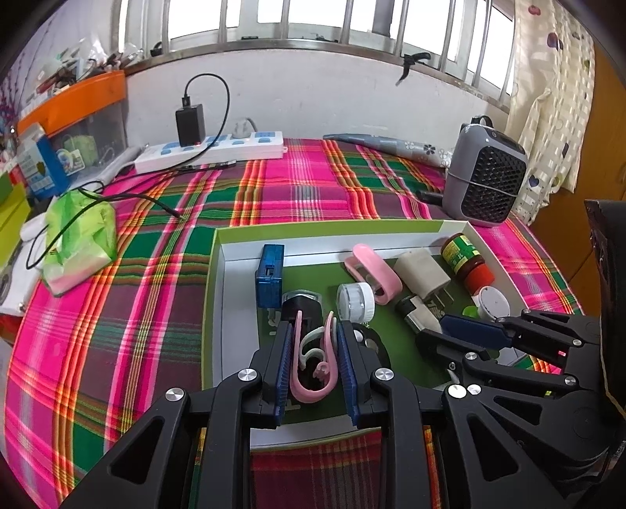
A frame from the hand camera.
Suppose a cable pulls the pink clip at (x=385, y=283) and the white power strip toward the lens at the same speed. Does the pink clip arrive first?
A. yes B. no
A
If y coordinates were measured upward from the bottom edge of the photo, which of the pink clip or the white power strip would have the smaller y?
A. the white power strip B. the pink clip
B
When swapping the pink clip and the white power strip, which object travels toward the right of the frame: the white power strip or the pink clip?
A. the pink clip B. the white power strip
B
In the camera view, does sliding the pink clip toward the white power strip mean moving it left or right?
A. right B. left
B
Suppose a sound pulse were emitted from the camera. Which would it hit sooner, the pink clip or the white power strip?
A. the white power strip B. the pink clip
B
